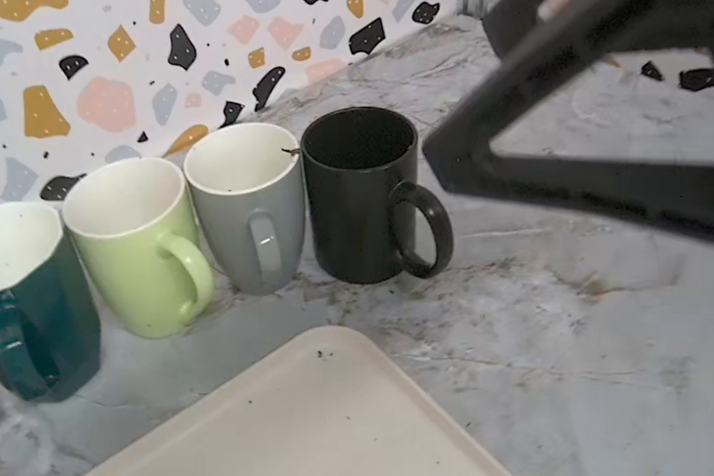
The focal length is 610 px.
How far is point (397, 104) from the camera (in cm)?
63.8
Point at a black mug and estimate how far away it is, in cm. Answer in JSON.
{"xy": [358, 146], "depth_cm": 47.0}
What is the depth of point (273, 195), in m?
0.400
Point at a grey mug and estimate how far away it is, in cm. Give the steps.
Position in the image: (242, 164)
Endpoints: (197, 216), (305, 202)
Size in pixels = √((305 − 197)² + (216 − 202)²) = 109 px
Physical size ≈ 7.3 cm
Distance from the camera = focal length × physical size / size in pixels = 610 × 7.3 / 109 = 40.9 cm
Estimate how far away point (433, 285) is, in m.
0.449
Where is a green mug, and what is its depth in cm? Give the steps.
Position in the image: (127, 206)
Endpoints: (114, 164), (164, 336)
Size in pixels = √((164 − 114)² + (336 − 164)²) = 179 px
Physical size ≈ 12.0 cm
Distance from the camera = focal length × physical size / size in pixels = 610 × 12.0 / 179 = 40.9 cm
